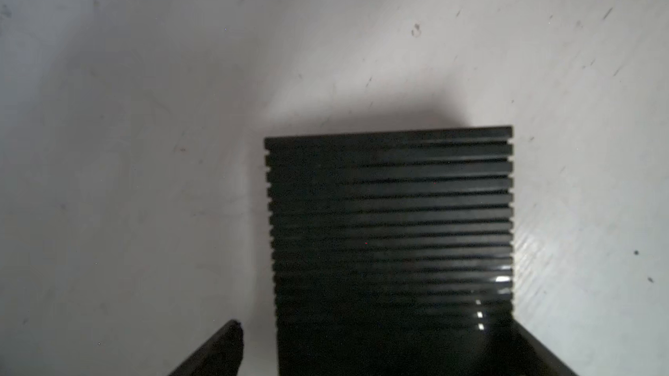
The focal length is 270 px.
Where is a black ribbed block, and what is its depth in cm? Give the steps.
Location: (392, 211)
Opposite edges: (274, 280), (511, 274)
Span in pixels = sqrt((511 - 274)^2 + (280 - 274)^2) = 237 px
True span: about 6.1 cm
Depth = focal length * true span / span in pixels = 270 * 6.1 / 237 = 6.9 cm
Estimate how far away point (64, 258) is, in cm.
10.2
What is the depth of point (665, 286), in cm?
9.1
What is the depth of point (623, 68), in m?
0.09
